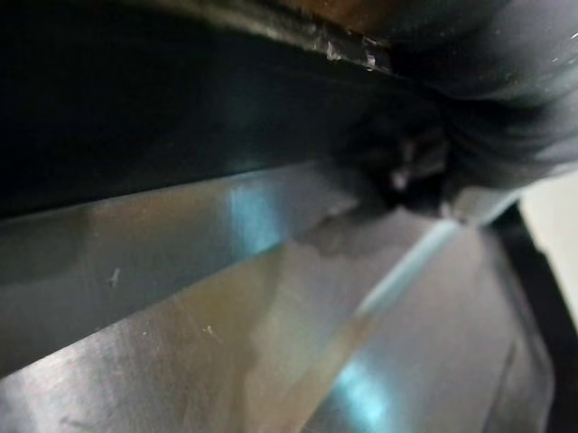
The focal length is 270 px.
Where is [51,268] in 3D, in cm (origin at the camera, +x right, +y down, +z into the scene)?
(-4.5, 0.8, 5.0)

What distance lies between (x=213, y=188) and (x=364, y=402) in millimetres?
91

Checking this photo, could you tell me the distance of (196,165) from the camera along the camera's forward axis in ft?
0.21

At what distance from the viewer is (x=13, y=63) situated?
3.0cm

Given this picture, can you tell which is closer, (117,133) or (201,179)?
(117,133)

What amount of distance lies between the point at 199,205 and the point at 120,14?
44 millimetres

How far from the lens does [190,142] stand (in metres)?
0.06

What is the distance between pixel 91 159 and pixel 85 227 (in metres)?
0.01

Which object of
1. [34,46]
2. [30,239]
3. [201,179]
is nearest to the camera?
[34,46]

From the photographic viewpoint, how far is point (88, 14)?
29 mm

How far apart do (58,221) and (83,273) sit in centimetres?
1.1

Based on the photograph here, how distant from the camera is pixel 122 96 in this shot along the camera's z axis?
41mm

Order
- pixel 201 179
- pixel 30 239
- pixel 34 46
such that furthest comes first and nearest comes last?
pixel 201 179
pixel 30 239
pixel 34 46

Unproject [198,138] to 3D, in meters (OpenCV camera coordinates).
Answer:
(-0.020, -0.017, 0.055)

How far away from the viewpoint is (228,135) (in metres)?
0.06

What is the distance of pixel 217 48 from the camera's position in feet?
0.16

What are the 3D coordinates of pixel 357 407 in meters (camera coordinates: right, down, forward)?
(0.021, 0.064, 0.096)

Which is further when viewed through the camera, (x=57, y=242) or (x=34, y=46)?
(x=57, y=242)

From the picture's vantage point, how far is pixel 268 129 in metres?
0.07

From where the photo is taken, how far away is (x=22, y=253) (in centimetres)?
4.9
